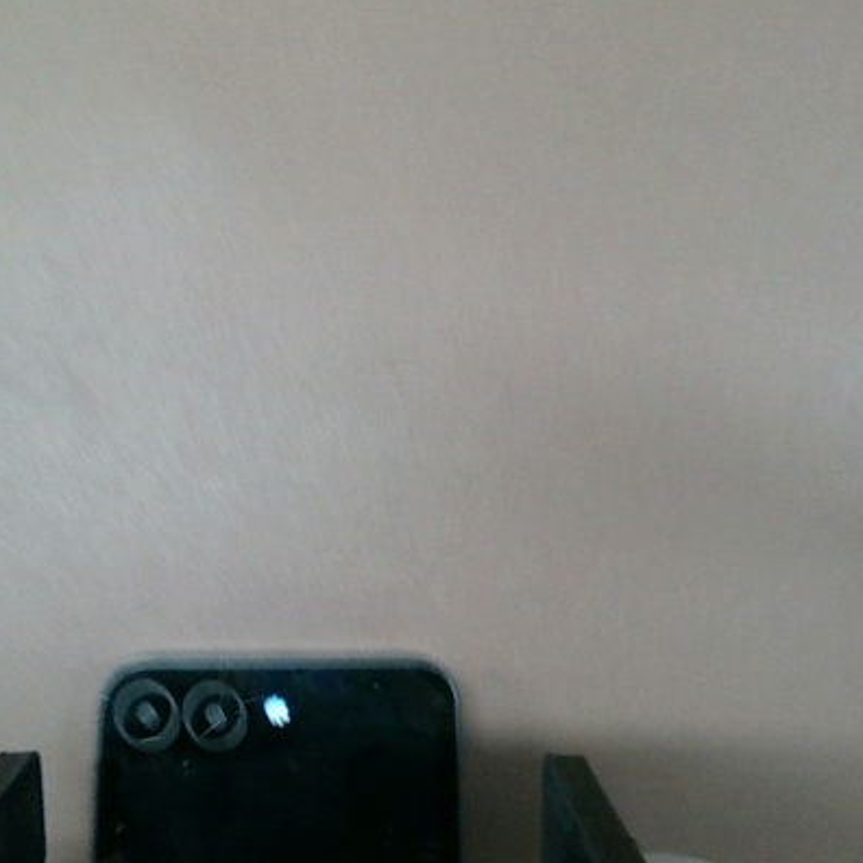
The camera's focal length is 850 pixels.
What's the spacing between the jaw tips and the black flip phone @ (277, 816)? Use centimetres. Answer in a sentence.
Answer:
From the fingertips, the distance to the black flip phone @ (277, 816) comes to 1.2cm.
